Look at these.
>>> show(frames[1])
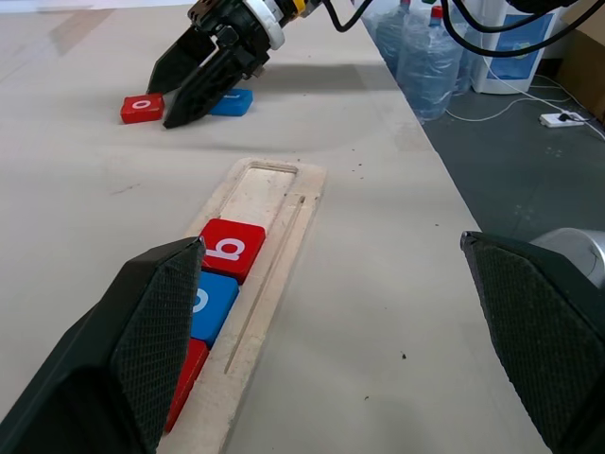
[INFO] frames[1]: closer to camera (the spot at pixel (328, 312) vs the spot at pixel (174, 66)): The spot at pixel (328, 312).
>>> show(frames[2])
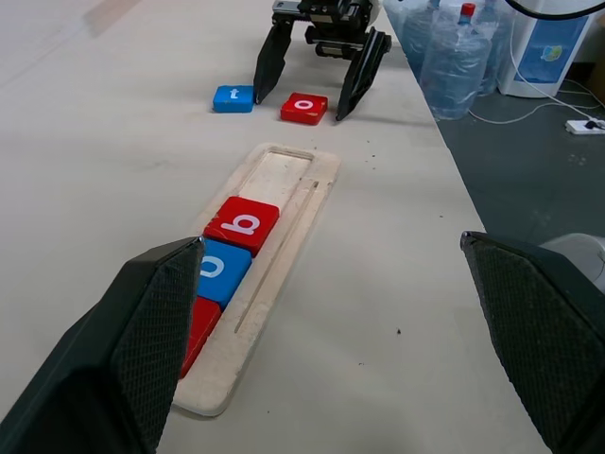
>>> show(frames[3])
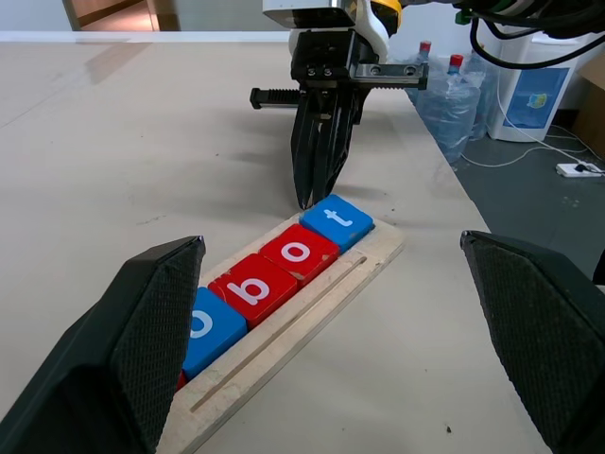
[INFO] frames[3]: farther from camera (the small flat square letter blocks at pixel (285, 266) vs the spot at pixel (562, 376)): The small flat square letter blocks at pixel (285, 266).
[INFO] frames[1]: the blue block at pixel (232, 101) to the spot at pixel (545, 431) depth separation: 202 mm.
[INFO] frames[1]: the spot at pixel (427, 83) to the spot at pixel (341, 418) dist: 1396 mm.
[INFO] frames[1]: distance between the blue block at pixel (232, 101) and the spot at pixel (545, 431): 260 mm.
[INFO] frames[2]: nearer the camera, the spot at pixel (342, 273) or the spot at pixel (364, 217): The spot at pixel (342, 273).
